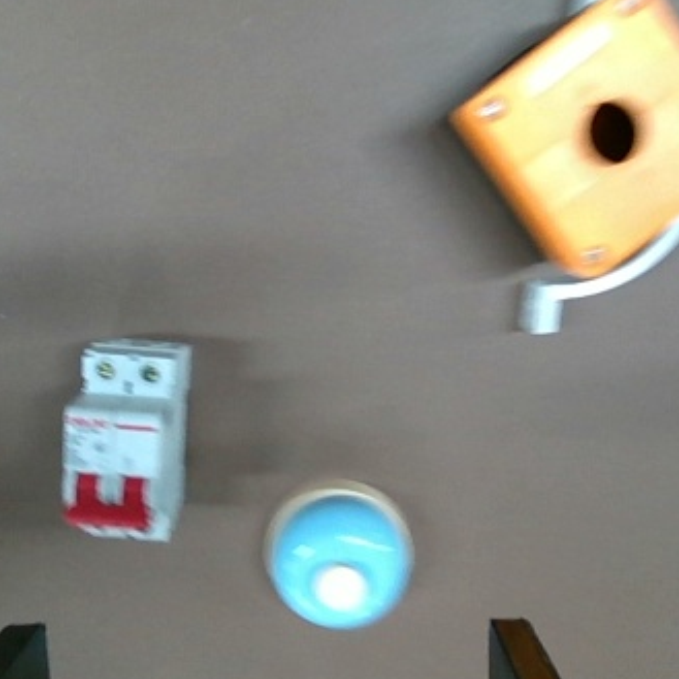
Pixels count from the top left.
What is the 3D position of the dome relative to the camera, given as x, y, z in cm with axes x right, y down, z forward?

(0.7, 8.5, 33.1)

Where is the breaker located with respect to the camera? Answer as x, y, z in cm, with axes x right, y down, z forward.

(-7.1, 3.3, 29.3)

